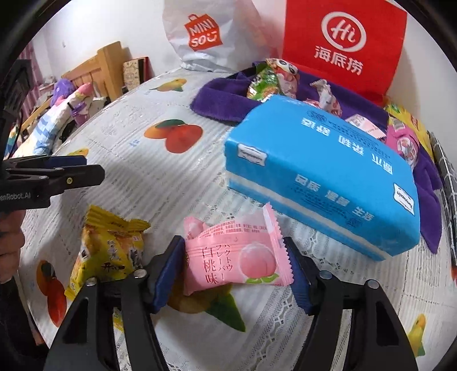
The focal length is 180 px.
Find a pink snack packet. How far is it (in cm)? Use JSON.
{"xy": [243, 249], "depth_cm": 9.2}
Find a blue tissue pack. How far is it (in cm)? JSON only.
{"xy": [324, 173], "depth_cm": 8.8}
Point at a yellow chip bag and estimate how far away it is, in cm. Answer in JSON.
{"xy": [110, 254], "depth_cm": 6.9}
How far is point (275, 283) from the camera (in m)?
0.088
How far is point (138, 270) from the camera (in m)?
0.073
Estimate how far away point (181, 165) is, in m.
0.165
